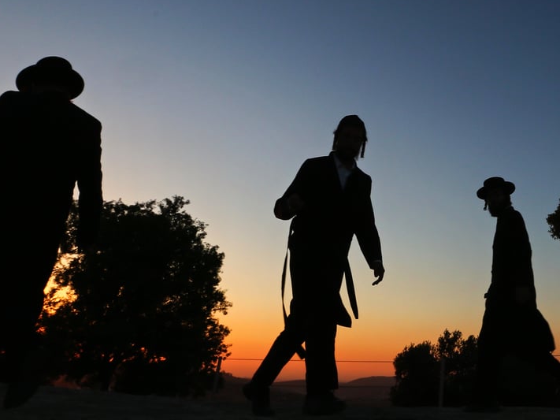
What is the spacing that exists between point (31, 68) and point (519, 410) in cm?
441

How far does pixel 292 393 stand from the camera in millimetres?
9235

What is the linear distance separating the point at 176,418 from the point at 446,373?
36.5m

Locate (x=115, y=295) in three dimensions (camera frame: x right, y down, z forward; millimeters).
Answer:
(-7177, 3781, 27489)

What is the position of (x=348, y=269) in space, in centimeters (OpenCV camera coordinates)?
(50, 43, 445)

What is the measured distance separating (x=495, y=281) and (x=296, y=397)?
4746 millimetres

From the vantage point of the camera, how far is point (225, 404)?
208 inches

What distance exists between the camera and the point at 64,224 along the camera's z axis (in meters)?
3.43

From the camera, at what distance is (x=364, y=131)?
4686mm

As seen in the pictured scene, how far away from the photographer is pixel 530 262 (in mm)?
5249

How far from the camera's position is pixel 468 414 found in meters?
4.49

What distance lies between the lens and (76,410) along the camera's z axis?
3661 millimetres

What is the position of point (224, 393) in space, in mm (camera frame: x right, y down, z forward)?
(-2182, 7343, 24691)

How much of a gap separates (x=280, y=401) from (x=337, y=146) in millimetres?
3009

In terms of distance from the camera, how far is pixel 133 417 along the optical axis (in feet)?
11.2

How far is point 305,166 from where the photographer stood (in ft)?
15.2
